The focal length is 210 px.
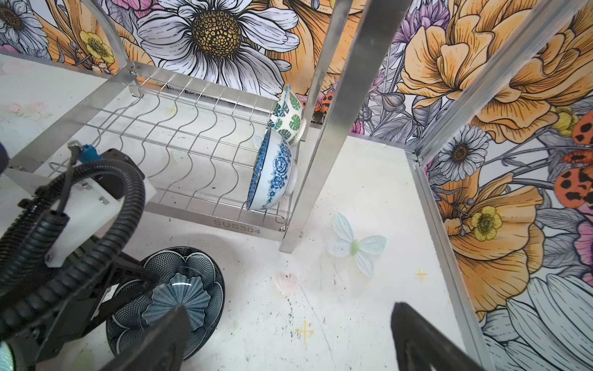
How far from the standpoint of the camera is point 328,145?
0.173 m

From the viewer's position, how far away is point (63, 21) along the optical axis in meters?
0.440

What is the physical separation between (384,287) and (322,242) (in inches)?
4.75

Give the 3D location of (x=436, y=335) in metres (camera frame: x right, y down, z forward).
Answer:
(0.050, 0.044, 0.070)

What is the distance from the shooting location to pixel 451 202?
0.493 meters

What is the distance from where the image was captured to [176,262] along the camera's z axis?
0.868 feet

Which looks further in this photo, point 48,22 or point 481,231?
point 48,22

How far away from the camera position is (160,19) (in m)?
0.419

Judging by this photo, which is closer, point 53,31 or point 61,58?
point 53,31

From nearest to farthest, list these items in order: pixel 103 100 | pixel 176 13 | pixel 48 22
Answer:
1. pixel 103 100
2. pixel 176 13
3. pixel 48 22

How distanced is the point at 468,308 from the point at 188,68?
745 mm

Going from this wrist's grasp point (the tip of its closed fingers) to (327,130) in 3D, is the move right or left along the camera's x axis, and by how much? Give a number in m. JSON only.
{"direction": "right", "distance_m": 0.030}

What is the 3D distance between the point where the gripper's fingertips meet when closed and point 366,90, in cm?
13.3

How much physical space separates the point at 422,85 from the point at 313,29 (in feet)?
0.896

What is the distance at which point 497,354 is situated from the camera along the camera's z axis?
351mm

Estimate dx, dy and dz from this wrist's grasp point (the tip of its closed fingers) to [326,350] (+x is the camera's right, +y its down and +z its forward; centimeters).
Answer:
(5.0, 14.3, 18.5)

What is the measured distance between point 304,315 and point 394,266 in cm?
18.1

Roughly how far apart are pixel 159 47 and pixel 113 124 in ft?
0.626

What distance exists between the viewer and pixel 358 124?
0.567m

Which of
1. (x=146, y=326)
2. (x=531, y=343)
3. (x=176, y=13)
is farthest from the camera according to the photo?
(x=176, y=13)

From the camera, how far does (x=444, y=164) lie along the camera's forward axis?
53.2cm

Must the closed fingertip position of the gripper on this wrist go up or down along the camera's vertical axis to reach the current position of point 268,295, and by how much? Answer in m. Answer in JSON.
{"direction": "down", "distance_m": 0.083}

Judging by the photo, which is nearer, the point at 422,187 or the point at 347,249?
the point at 347,249

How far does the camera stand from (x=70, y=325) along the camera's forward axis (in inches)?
5.92

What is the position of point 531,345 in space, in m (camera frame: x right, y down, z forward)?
(0.365, 0.209, 0.312)

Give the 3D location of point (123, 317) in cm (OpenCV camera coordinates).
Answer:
(-17.8, 12.0, 22.0)

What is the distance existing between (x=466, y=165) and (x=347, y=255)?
1.183ft
